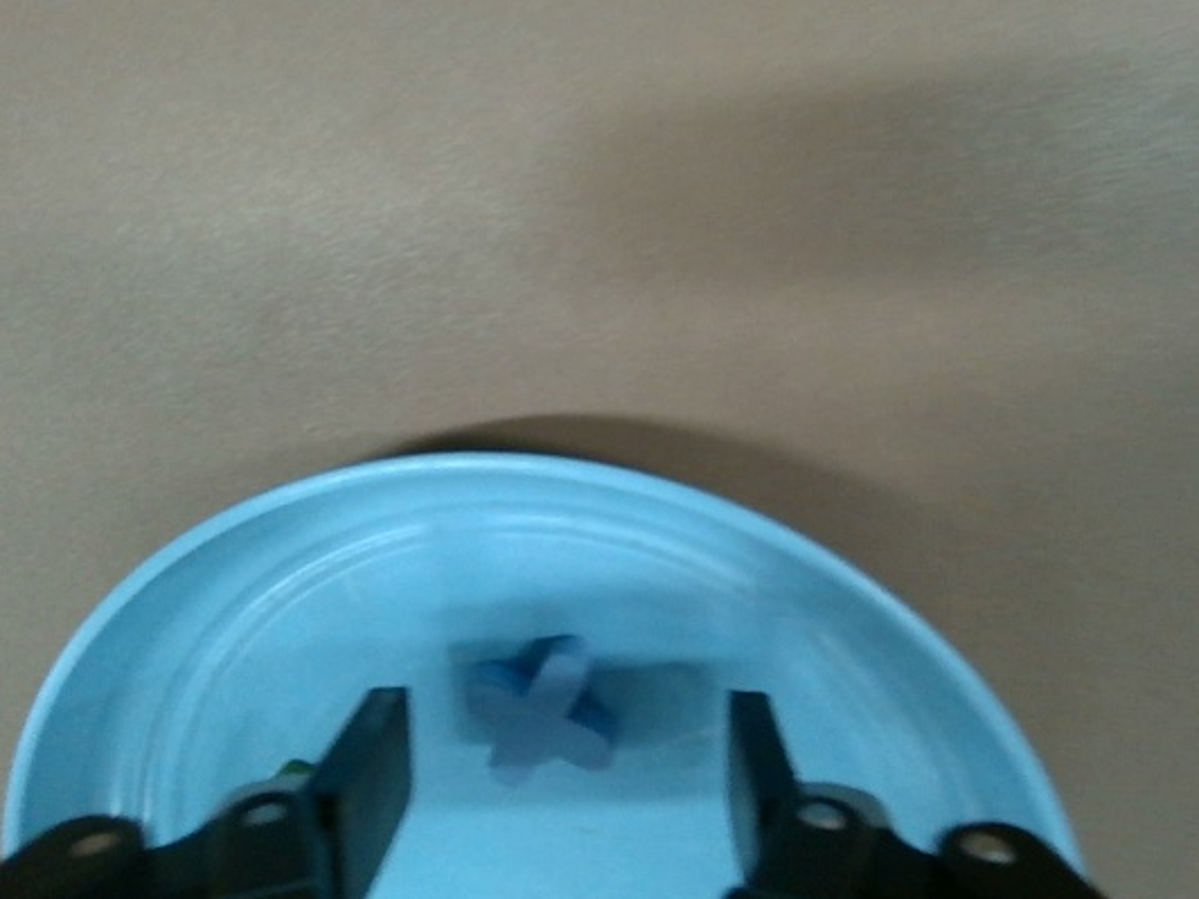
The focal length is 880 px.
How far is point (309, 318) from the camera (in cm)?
16.2
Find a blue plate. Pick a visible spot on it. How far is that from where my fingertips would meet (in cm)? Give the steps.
Where the fingertips would meet: pixel (565, 763), depth ≈ 16.4 cm
Blue plate: pixel (404, 571), depth ≈ 16.4 cm
Ahead = object depth - fingertip depth = 16.4 - 16.4 = 0.0 cm
Right of the fingertips ≈ -3.0 cm
Down from the fingertips ≈ -3.6 cm
Distance = √(ahead² + right² + down²) = √(0.0² + (-3.0)² + (-3.6)²) = 4.7 cm
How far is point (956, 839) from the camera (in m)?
0.107
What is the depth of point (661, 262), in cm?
15.4
